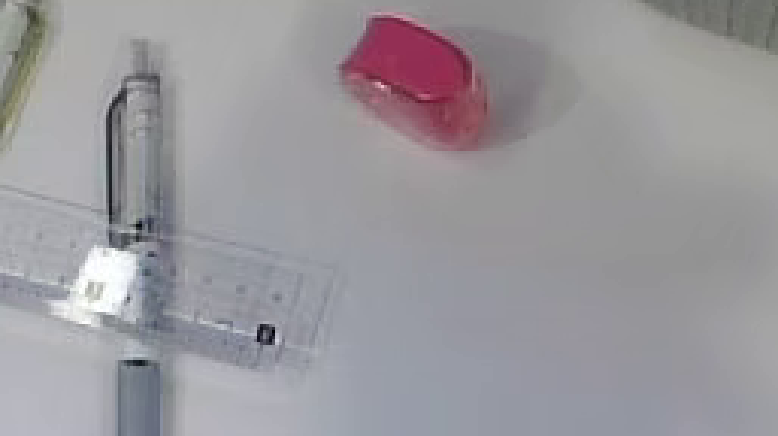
1. Tell me how wide the pink sharpener is. In cm, please. Roughly is fine.
4 cm
